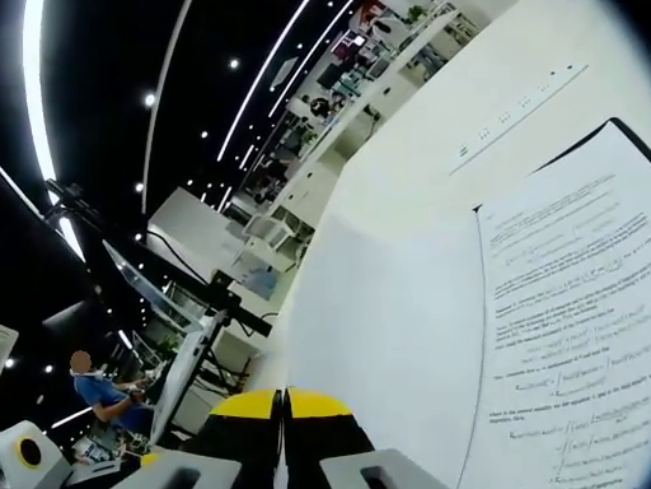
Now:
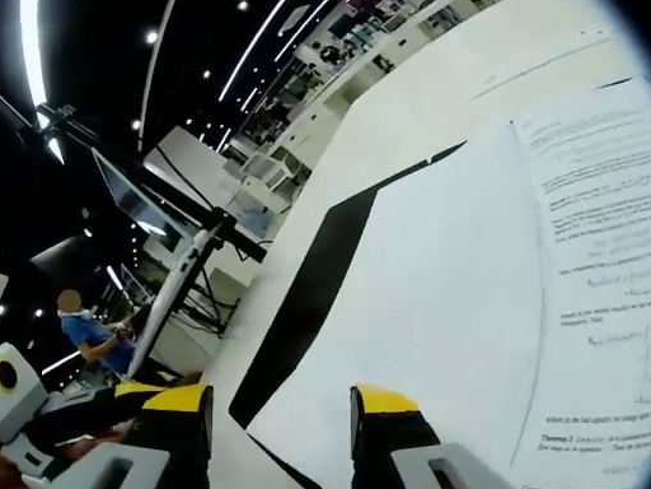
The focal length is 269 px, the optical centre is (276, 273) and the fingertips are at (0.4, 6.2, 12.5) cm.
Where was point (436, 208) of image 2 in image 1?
[406, 301]
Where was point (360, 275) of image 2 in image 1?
[339, 356]
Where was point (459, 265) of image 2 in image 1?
[417, 359]
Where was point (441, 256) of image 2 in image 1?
[405, 349]
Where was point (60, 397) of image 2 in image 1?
[85, 469]
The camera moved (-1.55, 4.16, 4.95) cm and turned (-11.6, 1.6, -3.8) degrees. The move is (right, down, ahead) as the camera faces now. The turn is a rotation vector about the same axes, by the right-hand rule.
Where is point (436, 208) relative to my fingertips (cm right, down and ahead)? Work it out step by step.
Match in image 1: (406, 301)
Lens distortion: too large to triangulate
Depth by eye ≈ 19.0 cm
Right of the camera ≈ 13.3 cm
Down from the camera ≈ -5.4 cm
From the fingertips = (right, down, depth) - fingertips = (13.3, -5.4, 19.0) - (0.4, 6.2, 12.5) = (12.9, -11.6, 6.5) cm
Between the fingers? no
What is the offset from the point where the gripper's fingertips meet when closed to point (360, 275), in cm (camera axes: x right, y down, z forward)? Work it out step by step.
Match in image 1: (339, 356)
Lens distortion: too large to triangulate
Depth by eye ≈ 23.7 cm
Right of the camera ≈ 7.7 cm
Down from the camera ≈ 0.2 cm
From the fingertips = (right, down, depth) - fingertips = (7.7, 0.2, 23.7) - (0.4, 6.2, 12.5) = (7.3, -6.0, 11.2) cm
Between the fingers? no
